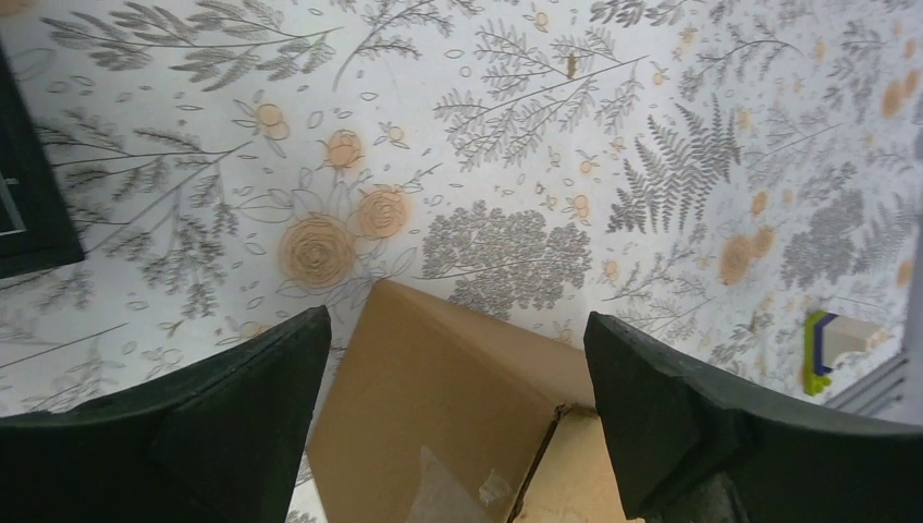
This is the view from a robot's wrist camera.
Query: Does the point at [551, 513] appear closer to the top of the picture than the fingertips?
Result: No
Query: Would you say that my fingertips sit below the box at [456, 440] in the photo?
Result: No
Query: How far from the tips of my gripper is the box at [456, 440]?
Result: Approx. 46 millimetres
